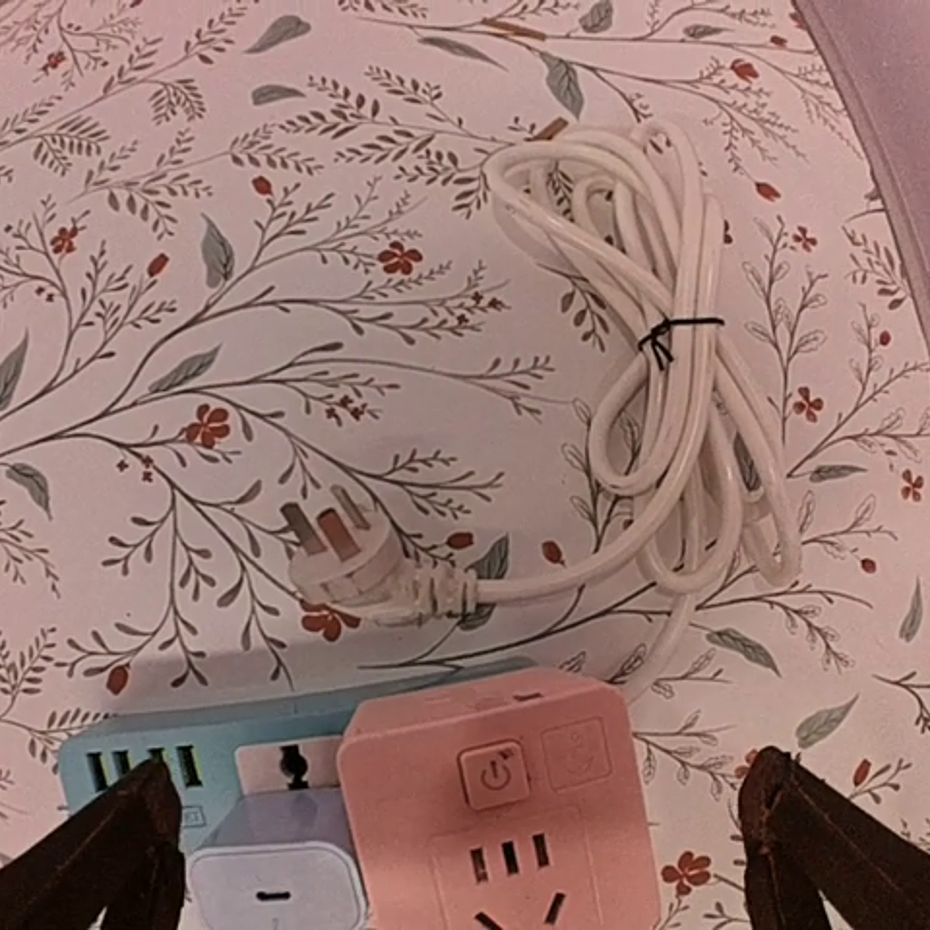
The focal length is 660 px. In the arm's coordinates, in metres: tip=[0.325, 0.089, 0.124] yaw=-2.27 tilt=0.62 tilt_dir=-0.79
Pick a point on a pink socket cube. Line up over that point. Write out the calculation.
Pink socket cube: pixel (487, 806)
Where the gripper would land: (449, 759)
Gap right in the image ≈ 0.007 m
Gap up in the image ≈ -0.010 m
Image right, in the arm's axes = (cos(yaw), sin(yaw)) = (cos(-2.27), sin(-2.27)) = (-0.644, -0.765)
Image up, in the arm's axes = (-sin(yaw), cos(yaw)) = (0.765, -0.644)
Move = gap right × image right + gap up × image up = 0.007 × (-0.644, -0.765) + (-0.010) × (0.765, -0.644) = (-0.012, 0.001) m
New position = tip + move = (0.325, 0.089) + (-0.012, 0.001) = (0.313, 0.090) m
Length of the move = √((-0.012)² + 0.001²) = 0.012 m
Lined up already (within 0.02 m)? 0.012 < 0.02, so yes
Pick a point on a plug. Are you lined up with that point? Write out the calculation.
Plug: pixel (340, 551)
Where the gripper would land: (449, 759)
Gap right in the image ≈ -0.027 m
Gap up in the image ≈ 0.044 m
Image right, in the arm's axes = (cos(yaw), sin(yaw)) = (cos(-2.27), sin(-2.27)) = (-0.644, -0.765)
Image up, in the arm's axes = (-sin(yaw), cos(yaw)) = (0.765, -0.644)
Move = gap right × image right + gap up × image up = -0.027 × (-0.644, -0.765) + 0.044 × (0.765, -0.644) = (0.051, -0.008) m
New position = tip + move = (0.325, 0.089) + (0.051, -0.008) = (0.376, 0.081) m
Length of the move = √(0.051² + (-0.008)²) = 0.052 m
Lined up (within 0.02 m)? 0.052 ≥ 0.02, so no
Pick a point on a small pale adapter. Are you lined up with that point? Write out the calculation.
Small pale adapter: pixel (279, 872)
Where the gripper would land: (449, 759)
Gap right in the image ≈ -0.038 m
Gap up in the image ≈ -0.034 m
Image right, in the arm's axes = (cos(yaw), sin(yaw)) = (cos(-2.27), sin(-2.27)) = (-0.644, -0.765)
Image up, in the arm's axes = (-sin(yaw), cos(yaw)) = (0.765, -0.644)
Move = gap right × image right + gap up × image up = -0.038 × (-0.644, -0.765) + (-0.034) × (0.765, -0.644) = (-0.002, 0.051) m
New position = tip + move = (0.325, 0.089) + (-0.002, 0.051) = (0.323, 0.140) m
Length of the move = √((-0.002)² + 0.051²) = 0.051 m
Lined up (within 0.02 m)? 0.051 ≥ 0.02, so no
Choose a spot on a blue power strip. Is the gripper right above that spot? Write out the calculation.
Blue power strip: pixel (225, 758)
Where the gripper would land: (449, 759)
Gap right in the image ≈ -0.062 m
Gap up in the image ≈ -0.018 m
Image right, in the arm's axes = (cos(yaw), sin(yaw)) = (cos(-2.27), sin(-2.27)) = (-0.644, -0.765)
Image up, in the arm's axes = (-sin(yaw), cos(yaw)) = (0.765, -0.644)
Move = gap right × image right + gap up × image up = -0.062 × (-0.644, -0.765) + (-0.018) × (0.765, -0.644) = (0.026, 0.059) m
New position = tip + move = (0.325, 0.089) + (0.026, 0.059) = (0.351, 0.148) m
Length of the move = √(0.026² + 0.059²) = 0.064 m
Lined up (within 0.02 m)? 0.064 ≥ 0.02, so no
